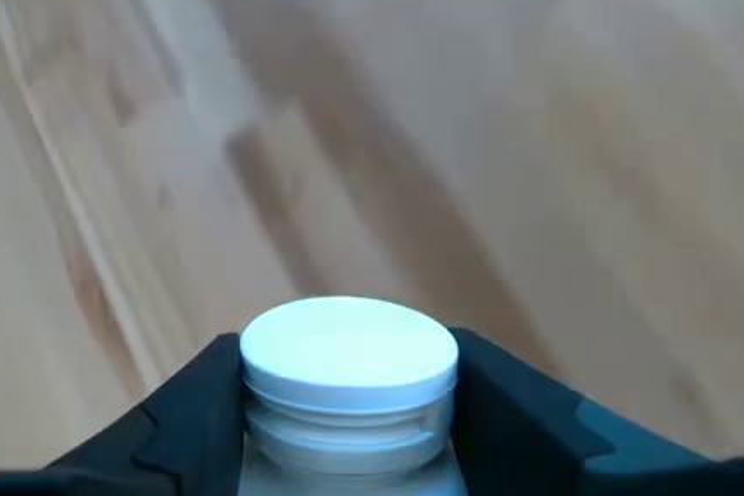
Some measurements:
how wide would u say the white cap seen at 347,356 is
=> 0.033 m
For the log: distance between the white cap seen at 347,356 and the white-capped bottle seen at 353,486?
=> 0.020 m
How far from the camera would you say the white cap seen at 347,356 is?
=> 0.094 m
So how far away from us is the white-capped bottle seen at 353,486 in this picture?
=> 0.089 m
